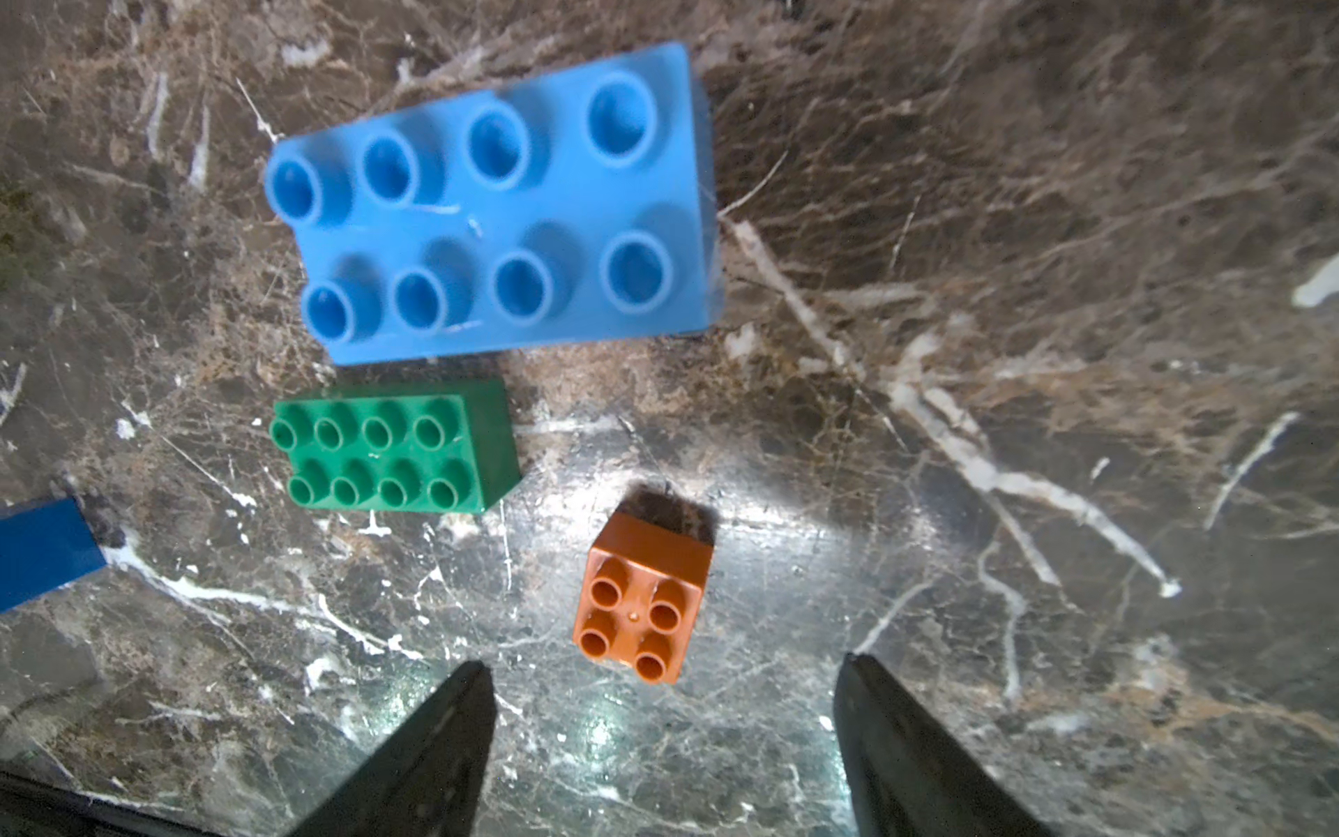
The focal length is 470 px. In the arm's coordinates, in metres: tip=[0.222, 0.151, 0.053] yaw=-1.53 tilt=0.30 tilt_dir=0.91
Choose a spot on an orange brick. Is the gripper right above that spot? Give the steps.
Orange brick: pixel (643, 605)
Spot straight below the gripper: (695, 596)
Gap right in the image: about -0.013 m
Gap up in the image: about -0.005 m
Image right, in the arm's axes = (cos(yaw), sin(yaw)) = (cos(-1.53), sin(-1.53)) = (0.041, -0.999)
Image up, in the arm's axes = (-sin(yaw), cos(yaw)) = (0.999, 0.041)
Move = gap right * image right + gap up * image up = -0.013 * (0.041, -0.999) + (-0.005) * (0.999, 0.041) = (-0.006, 0.013) m
Target = tip + move = (0.222, 0.151) + (-0.006, 0.013) = (0.216, 0.164) m
Distance to move = sqrt((-0.006)^2 + 0.013^2) = 0.014 m
Lined up (within 0.02 m)? 0.014 < 0.02, so yes
